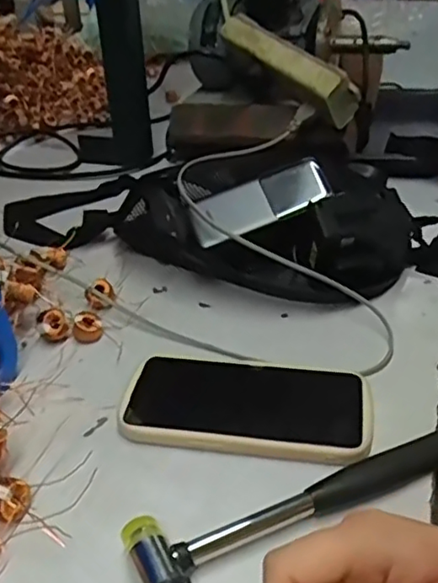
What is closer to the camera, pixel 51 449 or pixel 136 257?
pixel 51 449

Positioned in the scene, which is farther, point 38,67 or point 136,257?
point 38,67

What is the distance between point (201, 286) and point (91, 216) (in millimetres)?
155

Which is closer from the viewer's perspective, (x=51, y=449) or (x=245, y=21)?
(x=51, y=449)

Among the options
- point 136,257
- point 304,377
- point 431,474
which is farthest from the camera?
point 136,257

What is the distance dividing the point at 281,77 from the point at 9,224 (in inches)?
13.24

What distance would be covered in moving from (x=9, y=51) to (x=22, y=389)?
78.6cm

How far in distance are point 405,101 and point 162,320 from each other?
57.0cm

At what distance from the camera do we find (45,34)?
1138 millimetres

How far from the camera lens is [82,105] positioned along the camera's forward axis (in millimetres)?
987

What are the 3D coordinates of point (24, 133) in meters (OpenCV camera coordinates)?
(-0.290, -0.235, 0.914)

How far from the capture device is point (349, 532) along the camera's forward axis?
0.231m

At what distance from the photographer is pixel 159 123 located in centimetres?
85.3

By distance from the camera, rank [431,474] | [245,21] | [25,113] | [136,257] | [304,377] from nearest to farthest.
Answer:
[431,474], [304,377], [136,257], [245,21], [25,113]

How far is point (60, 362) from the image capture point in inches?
18.20

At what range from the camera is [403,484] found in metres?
0.364

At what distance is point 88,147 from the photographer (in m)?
0.793

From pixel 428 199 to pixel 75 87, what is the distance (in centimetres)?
61.7

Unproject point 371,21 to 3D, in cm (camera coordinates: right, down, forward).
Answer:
(37.4, -66.1, 152.9)

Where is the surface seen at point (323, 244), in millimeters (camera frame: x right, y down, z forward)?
(85, -38, 505)

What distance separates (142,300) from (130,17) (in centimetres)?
36.7

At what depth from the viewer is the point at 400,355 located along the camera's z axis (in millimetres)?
465

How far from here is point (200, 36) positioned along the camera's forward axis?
791mm
